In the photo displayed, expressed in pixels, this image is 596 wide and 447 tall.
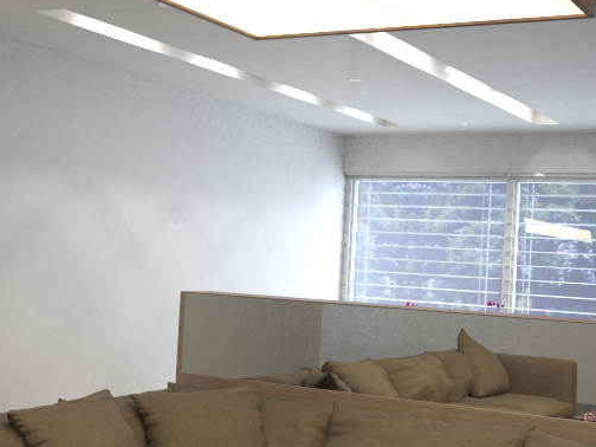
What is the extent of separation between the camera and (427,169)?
35.0 ft

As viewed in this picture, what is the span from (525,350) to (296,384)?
89 cm

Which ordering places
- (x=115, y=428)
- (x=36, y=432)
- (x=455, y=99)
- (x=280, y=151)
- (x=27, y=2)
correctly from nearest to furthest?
(x=36, y=432), (x=115, y=428), (x=27, y=2), (x=455, y=99), (x=280, y=151)

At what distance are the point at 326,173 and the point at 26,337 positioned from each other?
451 cm

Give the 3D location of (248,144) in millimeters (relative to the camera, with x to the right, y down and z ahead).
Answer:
(-444, -711, 9440)

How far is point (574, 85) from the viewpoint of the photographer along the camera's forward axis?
7.47 meters

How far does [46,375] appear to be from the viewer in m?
7.21

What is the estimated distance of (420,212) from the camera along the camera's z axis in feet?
35.6

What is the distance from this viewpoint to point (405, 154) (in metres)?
10.8

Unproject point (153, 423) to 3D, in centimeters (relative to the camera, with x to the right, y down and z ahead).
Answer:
(-48, 66, 343)

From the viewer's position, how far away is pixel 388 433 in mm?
3408

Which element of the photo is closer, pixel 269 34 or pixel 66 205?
pixel 269 34

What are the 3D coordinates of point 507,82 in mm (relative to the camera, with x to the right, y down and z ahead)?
(1495, -1007, 7470)

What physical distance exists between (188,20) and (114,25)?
20.6 inches

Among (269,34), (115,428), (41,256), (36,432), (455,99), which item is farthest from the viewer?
(455,99)

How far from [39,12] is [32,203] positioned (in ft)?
4.99

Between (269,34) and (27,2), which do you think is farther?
(27,2)

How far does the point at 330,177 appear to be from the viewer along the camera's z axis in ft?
35.7

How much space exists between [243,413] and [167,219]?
498 centimetres

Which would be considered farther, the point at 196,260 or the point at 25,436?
the point at 196,260

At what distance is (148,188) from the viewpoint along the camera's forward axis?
8.16 metres

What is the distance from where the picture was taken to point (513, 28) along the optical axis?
5.82m

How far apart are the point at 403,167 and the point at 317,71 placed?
11.5 feet
